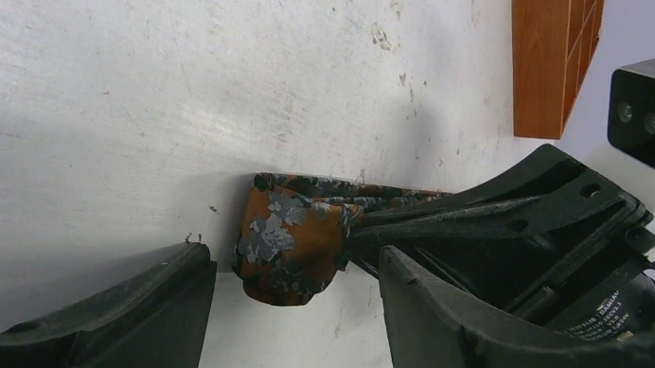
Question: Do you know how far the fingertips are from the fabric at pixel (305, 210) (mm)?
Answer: 16

